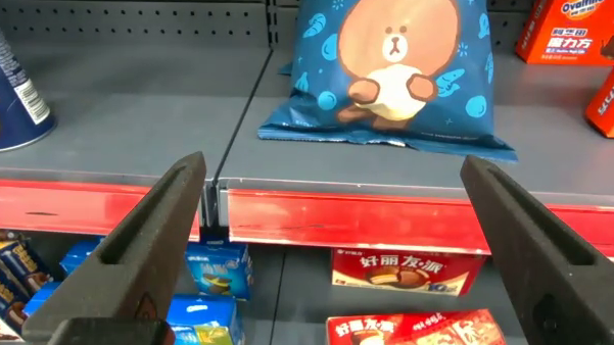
What's the distance to the surface at (494, 281) from the camera position? Tell me briefly.
Answer:
Its depth is about 25.1 inches.
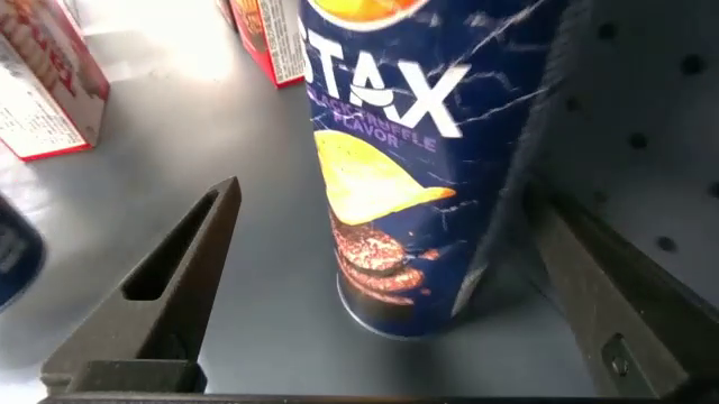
What's the distance to the surface at (145, 143) from the camera position? Tell me briefly.
Answer:
Its depth is about 11.0 inches.
